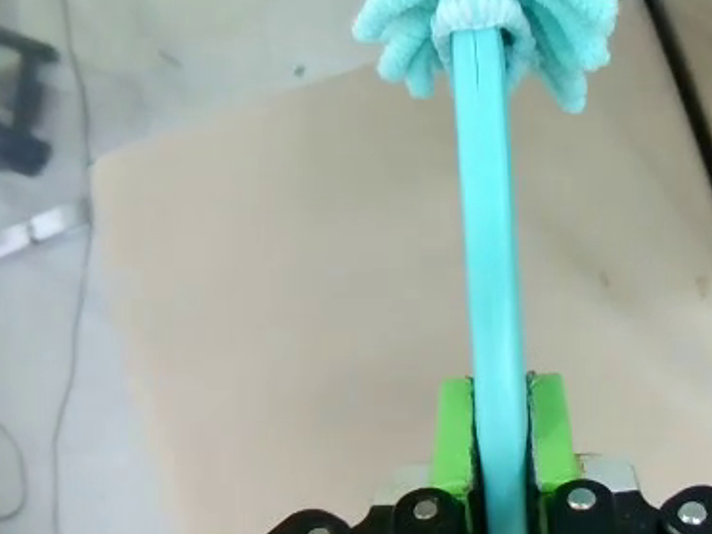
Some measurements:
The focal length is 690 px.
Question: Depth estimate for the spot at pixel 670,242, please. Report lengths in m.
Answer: 0.374 meters

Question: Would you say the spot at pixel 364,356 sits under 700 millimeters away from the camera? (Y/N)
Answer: Y

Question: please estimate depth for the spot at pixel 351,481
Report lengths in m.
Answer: 0.417 meters

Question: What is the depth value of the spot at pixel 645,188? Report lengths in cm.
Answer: 38.0 centimeters

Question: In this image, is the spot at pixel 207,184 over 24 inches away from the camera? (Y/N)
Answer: N

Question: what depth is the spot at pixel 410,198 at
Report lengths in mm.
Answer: 418 millimeters

